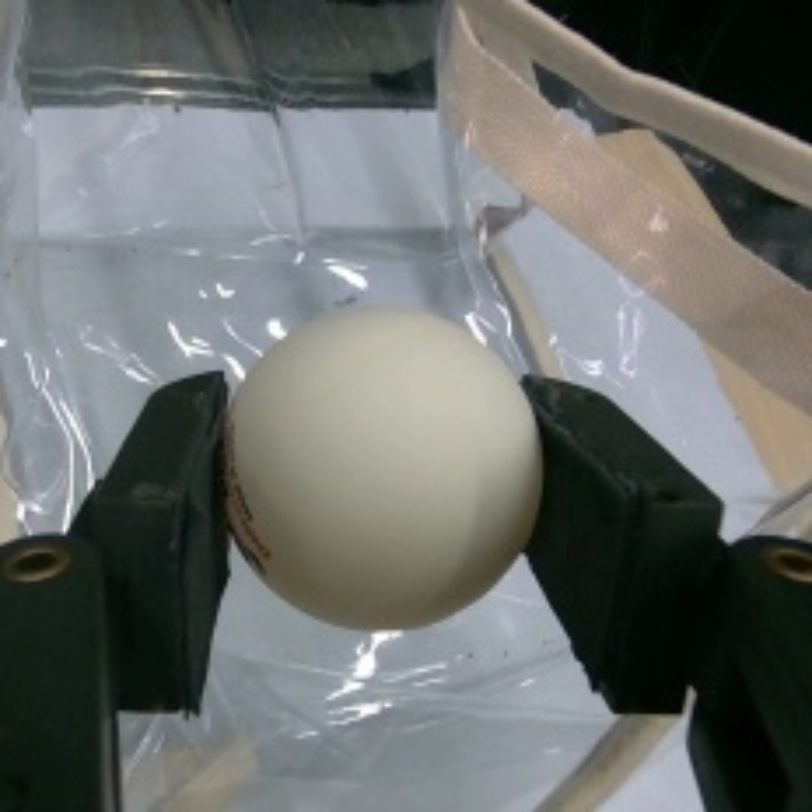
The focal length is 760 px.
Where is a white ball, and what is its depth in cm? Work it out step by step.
Location: (379, 435)
Endpoints: (225, 469), (540, 469)
Apparent span = 540 - 225 = 315 px
Actual span ~ 3.7 cm
Distance = focal length * actual span / apparent span = 760 * 3.7 / 315 = 8.9 cm
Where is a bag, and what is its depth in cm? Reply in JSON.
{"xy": [106, 218], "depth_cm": 31.9}
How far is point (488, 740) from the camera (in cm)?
27.0
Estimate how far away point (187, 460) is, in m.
0.079
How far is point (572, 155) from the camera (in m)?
0.231
